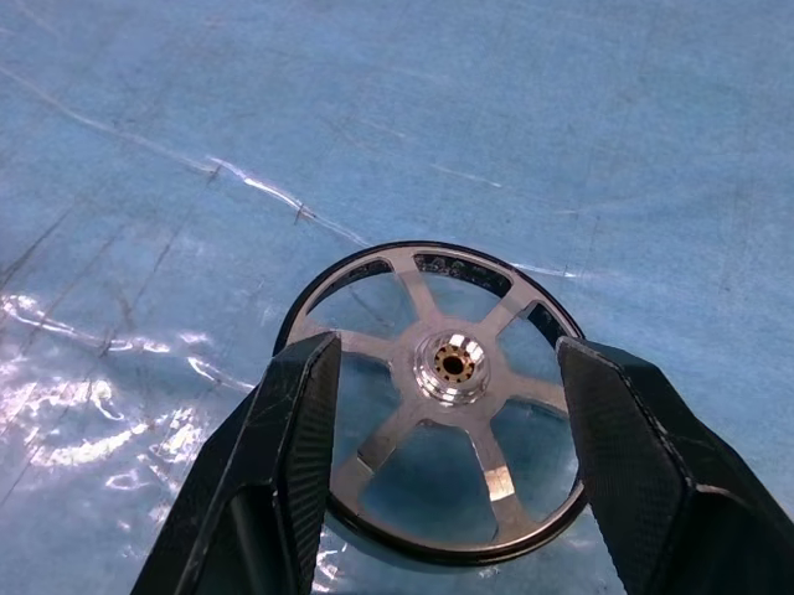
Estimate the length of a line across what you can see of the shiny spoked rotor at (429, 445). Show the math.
Real span ≈ 8.6 cm
Edge pixels: (428, 242), (430, 560)
Span in the image = √((430 − 428)² + (560 − 242)²) = 318 px
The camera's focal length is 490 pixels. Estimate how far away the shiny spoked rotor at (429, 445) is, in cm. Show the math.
Depth = focal length × real span ÷ span in the image = 490 × 8.6 ÷ 318 = 13.3 cm
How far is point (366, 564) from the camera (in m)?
0.115
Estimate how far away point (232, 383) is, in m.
0.143
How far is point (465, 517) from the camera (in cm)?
11.9
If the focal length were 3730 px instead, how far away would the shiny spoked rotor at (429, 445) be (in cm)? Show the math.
Depth = focal length × real span ÷ span in the image = 3730 × 8.6 ÷ 318 = 100.9 cm
